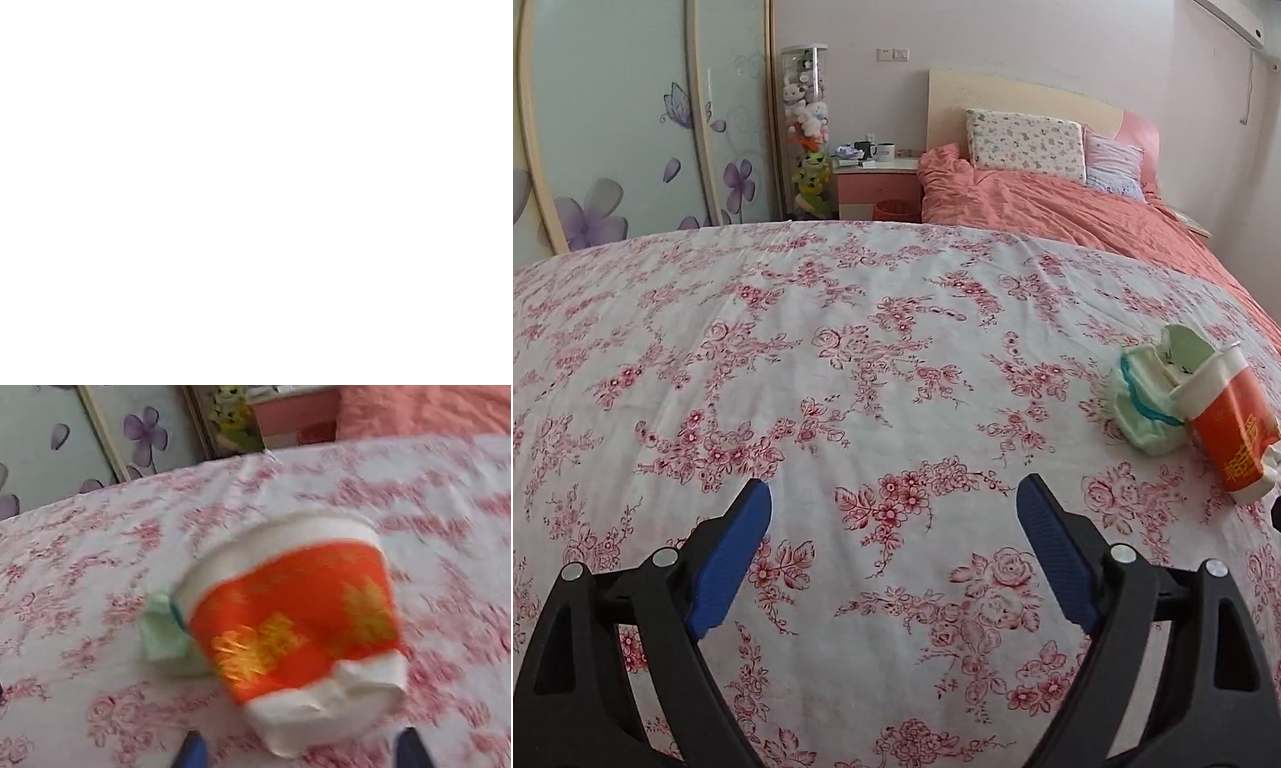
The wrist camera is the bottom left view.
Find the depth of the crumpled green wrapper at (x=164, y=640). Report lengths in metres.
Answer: I'd say 0.208 metres.
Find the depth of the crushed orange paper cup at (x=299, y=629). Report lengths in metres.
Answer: I'd say 0.152 metres.
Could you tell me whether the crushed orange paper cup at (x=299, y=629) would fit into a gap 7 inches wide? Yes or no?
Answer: yes
